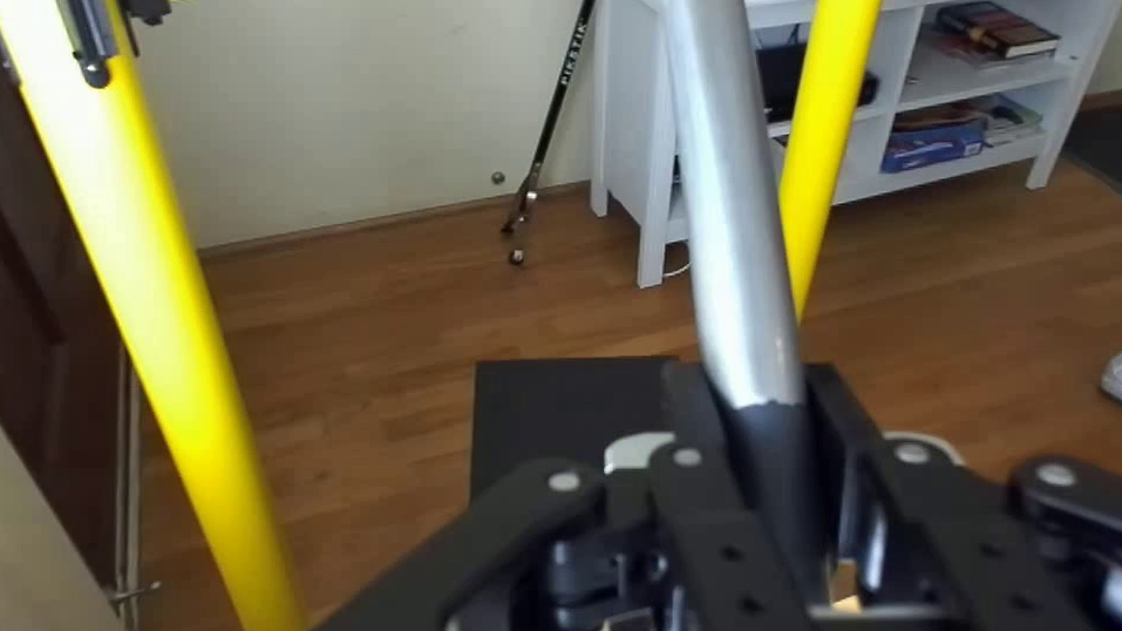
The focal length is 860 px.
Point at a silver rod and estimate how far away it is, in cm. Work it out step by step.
Pixel: (742, 289)
Edge pixels: (682, 165), (768, 154)
Apparent size = sqrt((768 - 682)^2 + (165 - 154)^2) = 87 px
True size: about 1.7 cm
Depth = focal length * true size / apparent size = 860 * 1.7 / 87 = 16.8 cm
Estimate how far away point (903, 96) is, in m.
1.90
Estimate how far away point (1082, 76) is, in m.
2.04
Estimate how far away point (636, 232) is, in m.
2.04
